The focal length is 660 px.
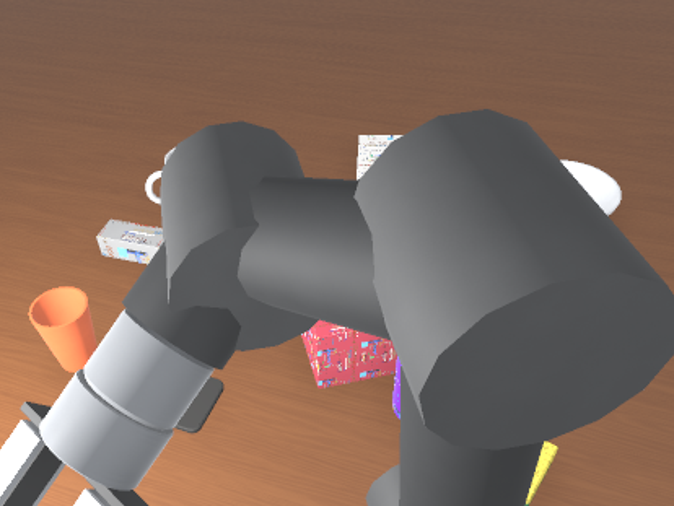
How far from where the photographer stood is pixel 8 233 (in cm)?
99.2

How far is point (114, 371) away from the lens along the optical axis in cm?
33.7

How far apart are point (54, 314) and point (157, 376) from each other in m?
0.51

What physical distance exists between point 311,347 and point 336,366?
0.04 meters

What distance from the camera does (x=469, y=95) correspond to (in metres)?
1.29

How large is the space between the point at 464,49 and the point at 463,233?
129.0cm

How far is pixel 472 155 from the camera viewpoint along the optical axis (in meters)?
0.25

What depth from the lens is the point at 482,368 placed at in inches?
8.62

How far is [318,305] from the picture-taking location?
0.30 metres

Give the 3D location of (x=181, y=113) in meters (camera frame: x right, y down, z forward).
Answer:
(-0.297, -0.266, 1.261)

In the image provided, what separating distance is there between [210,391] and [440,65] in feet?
2.92

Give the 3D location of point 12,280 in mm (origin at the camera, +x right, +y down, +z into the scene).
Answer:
(-467, 39, 911)

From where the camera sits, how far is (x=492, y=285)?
0.678 ft

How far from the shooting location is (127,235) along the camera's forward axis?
92.9cm
